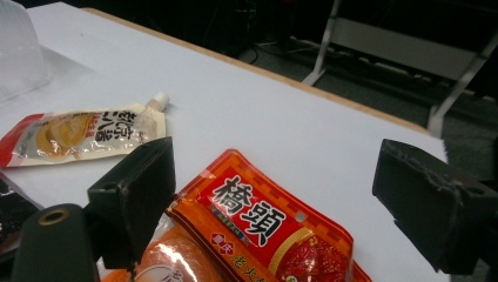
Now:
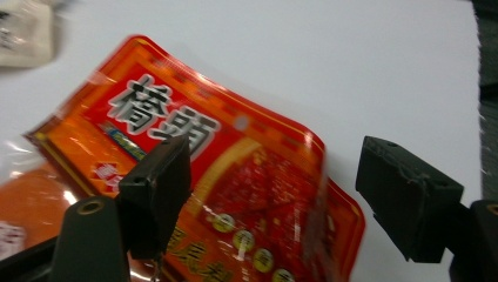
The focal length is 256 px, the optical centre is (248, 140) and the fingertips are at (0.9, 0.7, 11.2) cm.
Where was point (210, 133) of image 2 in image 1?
[280, 221]
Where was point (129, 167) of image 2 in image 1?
[231, 238]
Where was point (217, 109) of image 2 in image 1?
[284, 206]
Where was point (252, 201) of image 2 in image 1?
[309, 269]
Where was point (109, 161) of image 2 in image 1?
[219, 233]
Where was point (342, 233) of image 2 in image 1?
out of view
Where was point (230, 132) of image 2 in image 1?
[293, 222]
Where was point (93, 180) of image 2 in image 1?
[213, 245]
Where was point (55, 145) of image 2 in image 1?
[185, 217]
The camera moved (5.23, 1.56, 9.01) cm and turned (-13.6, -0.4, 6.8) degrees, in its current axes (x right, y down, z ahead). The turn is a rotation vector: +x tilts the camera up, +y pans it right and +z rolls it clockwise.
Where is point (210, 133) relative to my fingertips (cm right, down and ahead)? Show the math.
Same point in image 1: (280, 221)
Lens distortion: small
Without the rotation = (280, 221) rotated by (13.6, 0.4, -6.8) degrees = (286, 154)
Disparity in x = 286 - 210 = 76 px
Pixels from centre = 286 - 248 = 38 px
Depth = (focal length * move right - pixels from centre * move ahead) / disparity = (256 * 5.23 - 38 * 9.01) / 76 = (1338.88 - 342.38) / 76 = 996.5 / 76 = 13.1 cm
Right of the camera = (x - centre x) * depth / focal length = (210 - 248) * 13.1 / 256 = -1.9 cm
Down from the camera = (y - centre y) * depth / focal length = (133 - 140) * 13.1 / 256 = -0.4 cm
From the fingertips = (right, down, depth) - fingertips = (-1.9, -0.4, 13.1) - (0.9, 0.7, 11.2) = (-2.8, -1.1, 1.9) cm
Between the fingers? no
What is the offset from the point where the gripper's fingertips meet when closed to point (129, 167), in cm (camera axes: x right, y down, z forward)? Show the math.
Same point in image 1: (231, 238)
Lens distortion: small
Without the rotation = (231, 238) rotated by (13.6, 0.4, -6.8) degrees = (241, 174)
Disparity in x = 241 - 129 = 112 px
Pixels from centre = 241 - 248 = -7 px
Depth = (focal length * move right - pixels from centre * move ahead) / disparity = (256 * 5.23 - (-7) * 9.01) / 112 = (1338.88 - (-63.07)) / 112 = 1401.95 / 112 = 12.5 cm
Right of the camera = (x - centre x) * depth / focal length = (129 - 248) * 12.5 / 256 = -5.8 cm
Down from the camera = (y - centre y) * depth / focal length = (167 - 140) * 12.5 / 256 = 1.3 cm
From the fingertips = (right, down, depth) - fingertips = (-5.8, 1.3, 12.5) - (0.9, 0.7, 11.2) = (-6.7, 0.6, 1.3) cm
Between the fingers? no
